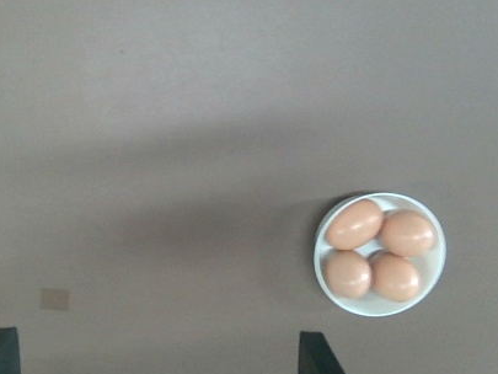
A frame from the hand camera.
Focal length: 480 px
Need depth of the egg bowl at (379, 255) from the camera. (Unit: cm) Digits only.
46.2
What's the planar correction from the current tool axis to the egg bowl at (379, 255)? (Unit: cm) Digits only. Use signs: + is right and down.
19.3, 6.0
